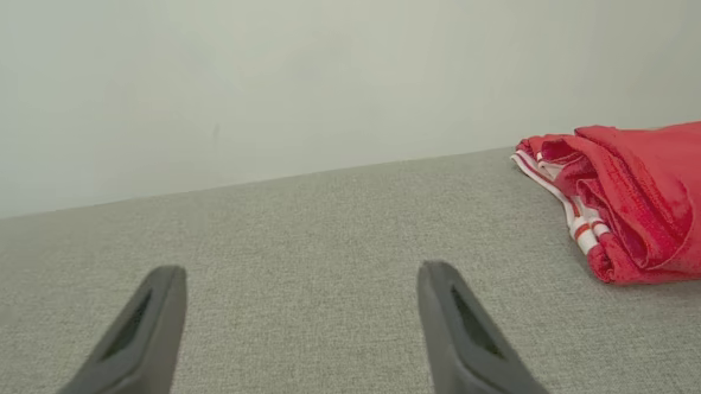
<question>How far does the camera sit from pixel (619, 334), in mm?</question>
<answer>About 265mm.</answer>
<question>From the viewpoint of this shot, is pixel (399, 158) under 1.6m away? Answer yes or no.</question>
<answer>Yes.</answer>
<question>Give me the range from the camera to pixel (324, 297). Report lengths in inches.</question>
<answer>About 12.4in.</answer>
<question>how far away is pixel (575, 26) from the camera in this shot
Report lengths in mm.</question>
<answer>About 645mm.</answer>
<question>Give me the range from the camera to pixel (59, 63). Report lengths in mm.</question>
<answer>About 645mm.</answer>
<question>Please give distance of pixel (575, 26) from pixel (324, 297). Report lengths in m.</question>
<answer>About 0.477m.</answer>
